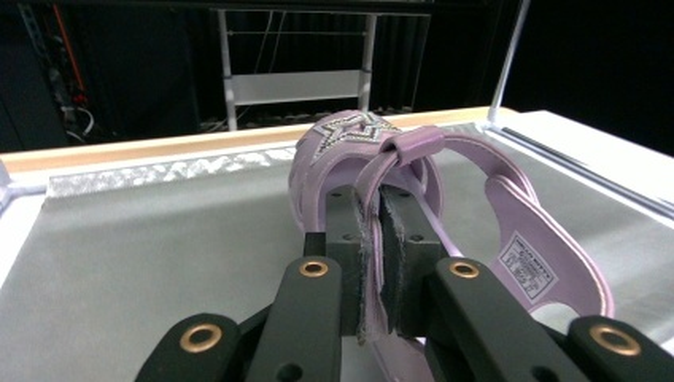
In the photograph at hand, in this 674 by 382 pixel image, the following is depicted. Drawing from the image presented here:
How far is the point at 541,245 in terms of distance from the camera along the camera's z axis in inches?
3.68

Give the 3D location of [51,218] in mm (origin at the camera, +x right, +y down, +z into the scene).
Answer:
(-191, 19, 229)

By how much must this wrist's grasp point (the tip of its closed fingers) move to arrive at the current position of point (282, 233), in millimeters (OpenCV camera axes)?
(-46, 22, 115)

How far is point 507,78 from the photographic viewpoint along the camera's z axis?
0.39 meters

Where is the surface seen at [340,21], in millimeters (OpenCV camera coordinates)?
(30, -913, 1855)

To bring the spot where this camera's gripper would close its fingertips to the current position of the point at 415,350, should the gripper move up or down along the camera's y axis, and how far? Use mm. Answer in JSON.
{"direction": "down", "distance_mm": 34}

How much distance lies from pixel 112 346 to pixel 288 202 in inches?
5.40

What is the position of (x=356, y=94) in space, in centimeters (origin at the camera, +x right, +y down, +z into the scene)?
(12.3, -54.6, 196.9)

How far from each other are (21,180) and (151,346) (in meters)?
0.20

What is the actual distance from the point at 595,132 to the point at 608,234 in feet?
0.78

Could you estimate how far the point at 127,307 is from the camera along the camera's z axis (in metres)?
0.17

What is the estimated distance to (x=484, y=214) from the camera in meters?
0.26

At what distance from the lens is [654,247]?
234 mm

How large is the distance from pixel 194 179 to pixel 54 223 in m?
0.10

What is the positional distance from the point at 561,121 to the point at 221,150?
42.6cm

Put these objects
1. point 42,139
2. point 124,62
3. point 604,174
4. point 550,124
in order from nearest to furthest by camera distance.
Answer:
point 604,174 → point 550,124 → point 42,139 → point 124,62

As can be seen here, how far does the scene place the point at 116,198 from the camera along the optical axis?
0.828 ft

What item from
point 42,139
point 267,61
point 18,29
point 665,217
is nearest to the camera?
point 665,217

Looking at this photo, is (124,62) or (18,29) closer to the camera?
(18,29)

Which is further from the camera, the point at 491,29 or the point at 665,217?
the point at 491,29

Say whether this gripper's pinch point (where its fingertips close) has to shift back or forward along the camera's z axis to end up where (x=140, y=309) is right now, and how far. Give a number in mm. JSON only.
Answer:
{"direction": "forward", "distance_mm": 60}

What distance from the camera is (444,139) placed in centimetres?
9.7

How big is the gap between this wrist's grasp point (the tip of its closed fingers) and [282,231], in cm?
12.8

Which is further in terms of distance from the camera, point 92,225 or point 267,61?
point 267,61

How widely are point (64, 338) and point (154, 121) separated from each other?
1.44 m

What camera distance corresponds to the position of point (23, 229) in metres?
0.22

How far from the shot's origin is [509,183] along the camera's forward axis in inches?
4.14
